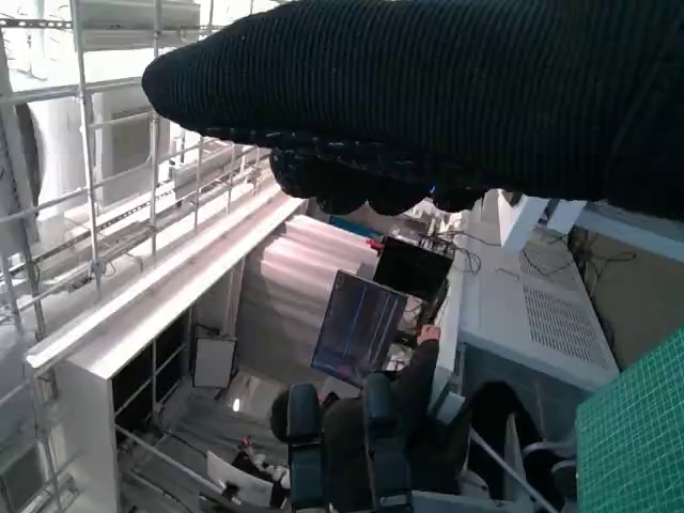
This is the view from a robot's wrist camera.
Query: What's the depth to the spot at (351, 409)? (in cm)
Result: Its depth is about 143 centimeters.
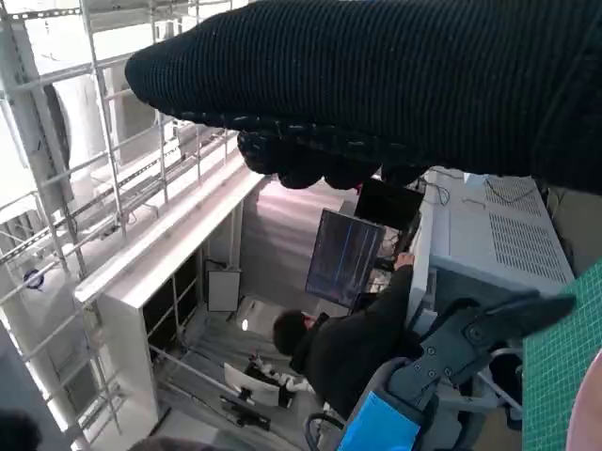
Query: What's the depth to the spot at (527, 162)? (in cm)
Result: Its depth is about 6 centimeters.
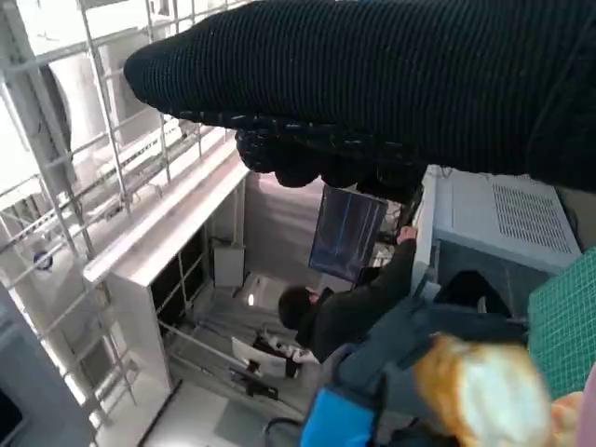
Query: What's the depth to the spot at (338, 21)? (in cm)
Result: Its depth is about 8 centimeters.
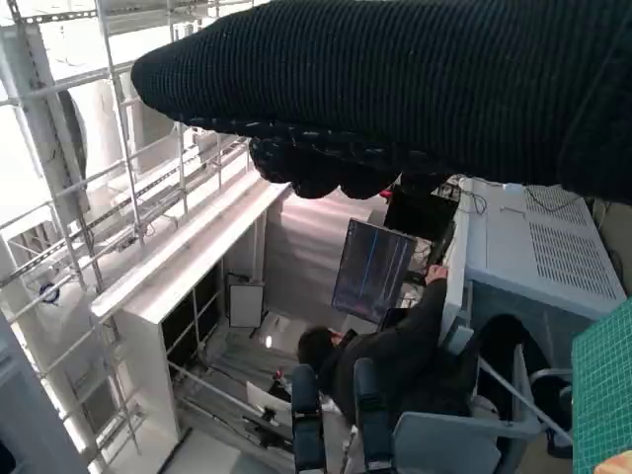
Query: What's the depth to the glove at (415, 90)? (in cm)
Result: Its depth is about 7 centimeters.
